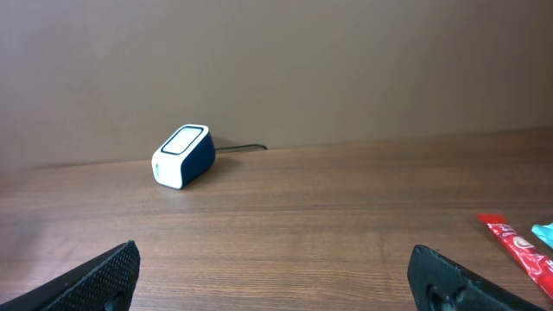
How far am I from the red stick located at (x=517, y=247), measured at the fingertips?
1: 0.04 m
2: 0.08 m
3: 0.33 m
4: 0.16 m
3
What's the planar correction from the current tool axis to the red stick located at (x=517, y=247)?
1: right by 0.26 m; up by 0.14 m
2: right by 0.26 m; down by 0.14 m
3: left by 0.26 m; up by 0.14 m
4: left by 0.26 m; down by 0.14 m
2
